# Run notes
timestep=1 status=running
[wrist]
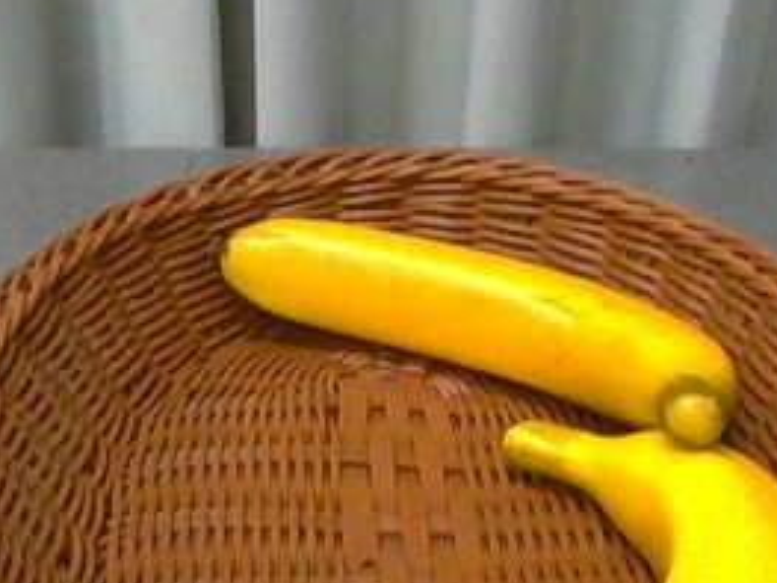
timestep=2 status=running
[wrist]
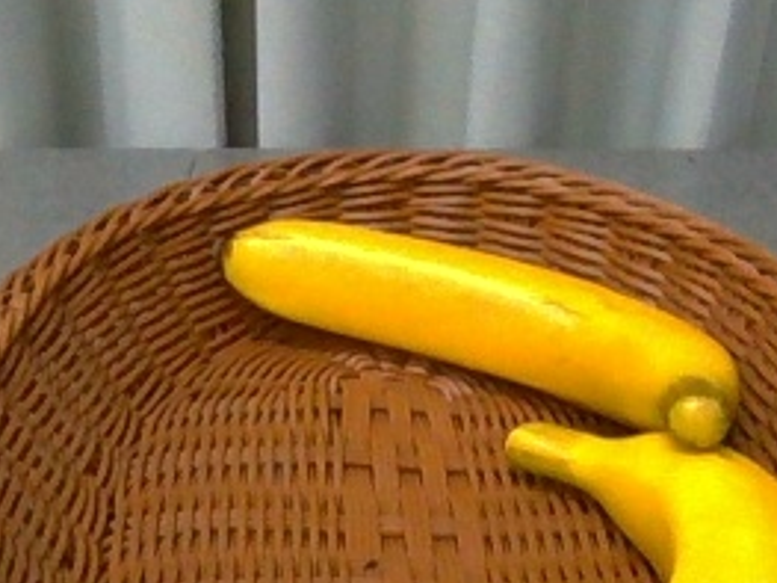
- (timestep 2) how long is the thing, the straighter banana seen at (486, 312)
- Somewhere around 17.5 cm.
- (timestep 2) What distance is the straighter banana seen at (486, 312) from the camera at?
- I'd say 38.4 cm.
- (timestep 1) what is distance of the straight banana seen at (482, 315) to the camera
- Close to 38.4 cm.
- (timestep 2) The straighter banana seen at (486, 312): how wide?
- Looks like 3.8 cm.
